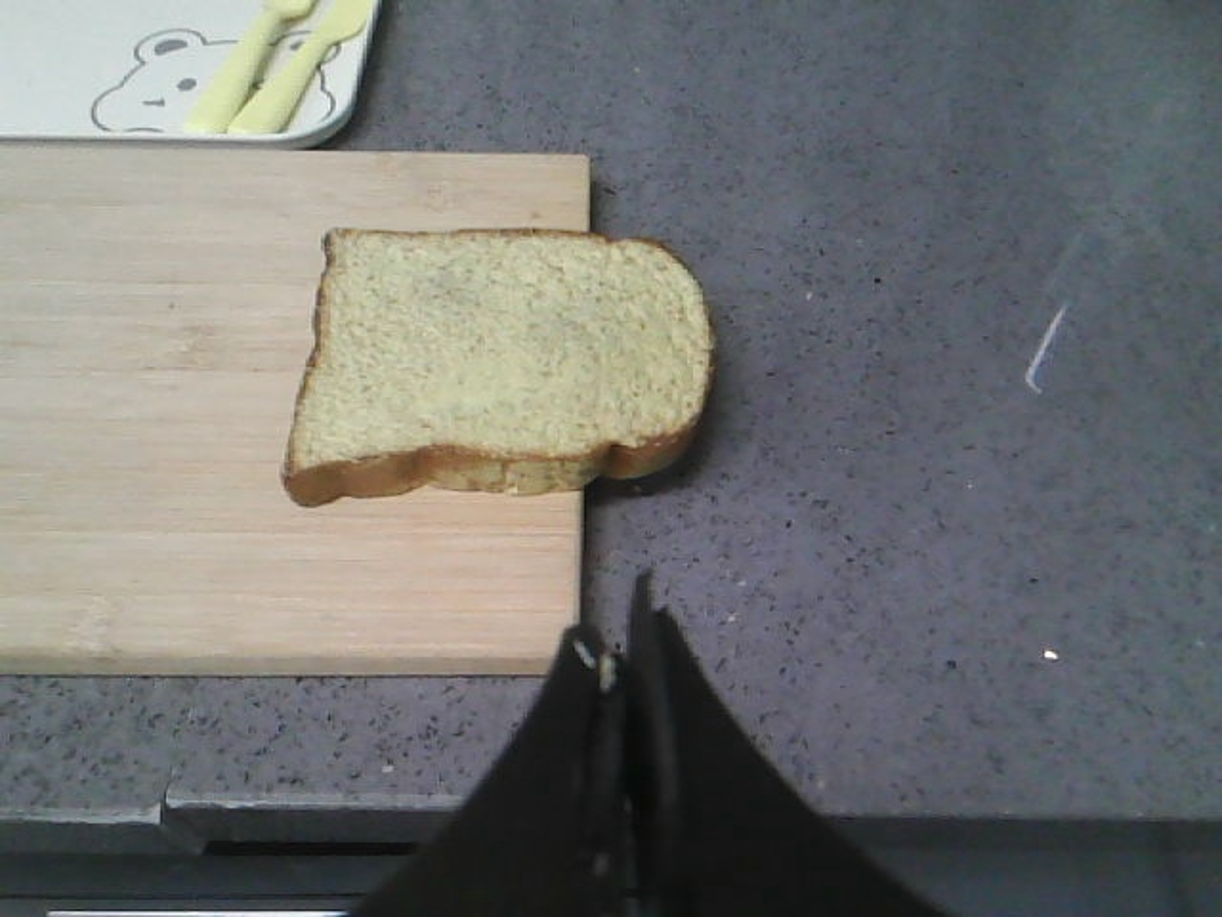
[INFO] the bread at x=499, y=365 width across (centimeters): 13.8
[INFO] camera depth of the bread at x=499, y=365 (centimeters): 32.0
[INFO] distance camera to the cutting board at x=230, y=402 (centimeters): 33.0
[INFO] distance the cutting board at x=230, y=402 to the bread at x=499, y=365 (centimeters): 9.6
